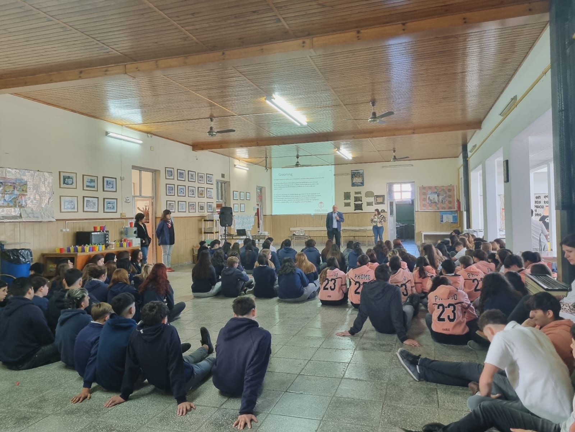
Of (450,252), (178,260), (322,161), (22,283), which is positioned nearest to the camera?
(22,283)

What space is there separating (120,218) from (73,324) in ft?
20.2

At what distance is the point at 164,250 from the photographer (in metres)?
10.2

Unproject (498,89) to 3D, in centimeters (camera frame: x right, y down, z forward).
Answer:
(399, -239, 740)

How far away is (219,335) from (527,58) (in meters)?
5.89

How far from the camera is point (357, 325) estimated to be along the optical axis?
4258mm

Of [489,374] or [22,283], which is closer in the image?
[489,374]

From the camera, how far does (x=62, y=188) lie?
7.66m

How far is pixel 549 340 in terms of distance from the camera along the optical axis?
2188 mm

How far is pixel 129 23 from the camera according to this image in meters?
4.55

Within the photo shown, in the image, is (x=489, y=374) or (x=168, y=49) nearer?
(x=489, y=374)

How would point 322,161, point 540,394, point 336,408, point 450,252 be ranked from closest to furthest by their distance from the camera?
point 540,394 < point 336,408 < point 450,252 < point 322,161

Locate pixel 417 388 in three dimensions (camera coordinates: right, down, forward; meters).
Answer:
(1.01, 1.34, 3.05)

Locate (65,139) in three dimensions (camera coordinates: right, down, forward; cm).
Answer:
(-441, -152, 778)

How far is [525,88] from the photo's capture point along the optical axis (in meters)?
5.94

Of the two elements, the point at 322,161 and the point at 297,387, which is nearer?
the point at 297,387

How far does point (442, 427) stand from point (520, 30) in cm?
485

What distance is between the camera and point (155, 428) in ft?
8.46

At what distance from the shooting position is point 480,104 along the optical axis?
27.7 ft

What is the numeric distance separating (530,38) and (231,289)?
5.67 meters

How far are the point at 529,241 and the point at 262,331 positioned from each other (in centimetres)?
600

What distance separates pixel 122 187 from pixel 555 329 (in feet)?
29.3

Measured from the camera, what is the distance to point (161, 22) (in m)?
4.55
